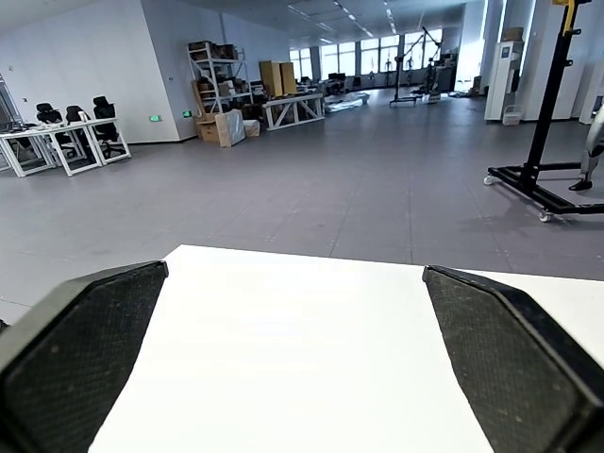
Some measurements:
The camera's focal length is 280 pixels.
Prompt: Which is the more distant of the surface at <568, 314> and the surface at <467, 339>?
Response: surface at <568, 314>

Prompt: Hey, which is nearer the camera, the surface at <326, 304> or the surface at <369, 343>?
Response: surface at <369, 343>

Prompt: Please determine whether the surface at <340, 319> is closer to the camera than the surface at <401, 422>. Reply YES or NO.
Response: NO

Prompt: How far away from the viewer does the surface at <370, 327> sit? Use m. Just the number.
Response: 0.339

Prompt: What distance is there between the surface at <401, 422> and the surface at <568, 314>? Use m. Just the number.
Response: 0.242

